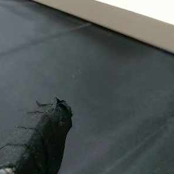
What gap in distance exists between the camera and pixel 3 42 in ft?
1.008

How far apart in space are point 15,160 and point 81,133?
0.355 ft

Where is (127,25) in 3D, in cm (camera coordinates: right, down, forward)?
(4.9, -7.3, 28.3)

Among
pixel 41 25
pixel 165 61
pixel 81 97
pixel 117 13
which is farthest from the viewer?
pixel 41 25

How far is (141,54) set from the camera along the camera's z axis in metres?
0.254

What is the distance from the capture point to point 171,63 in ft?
0.766

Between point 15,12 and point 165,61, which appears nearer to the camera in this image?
point 165,61

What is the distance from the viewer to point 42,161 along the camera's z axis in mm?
81

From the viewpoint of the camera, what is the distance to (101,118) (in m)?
0.184

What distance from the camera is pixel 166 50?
0.254 meters

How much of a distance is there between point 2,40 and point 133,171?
236mm

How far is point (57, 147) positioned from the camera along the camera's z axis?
9.3 centimetres

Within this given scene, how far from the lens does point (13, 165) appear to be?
6.7cm

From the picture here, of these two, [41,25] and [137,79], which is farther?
[41,25]

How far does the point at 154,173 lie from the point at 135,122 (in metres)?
0.044

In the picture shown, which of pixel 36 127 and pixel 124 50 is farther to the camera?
pixel 124 50

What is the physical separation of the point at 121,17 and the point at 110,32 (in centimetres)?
2.9

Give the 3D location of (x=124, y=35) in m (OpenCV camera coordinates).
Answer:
(0.047, -0.065, 0.296)

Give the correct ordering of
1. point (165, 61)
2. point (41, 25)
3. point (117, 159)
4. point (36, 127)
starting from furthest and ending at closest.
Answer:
point (41, 25), point (165, 61), point (117, 159), point (36, 127)

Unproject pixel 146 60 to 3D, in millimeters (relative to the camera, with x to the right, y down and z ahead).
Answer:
(62, -27, 244)

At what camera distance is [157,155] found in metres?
0.149

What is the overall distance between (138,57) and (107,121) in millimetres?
97

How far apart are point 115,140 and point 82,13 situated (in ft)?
0.733
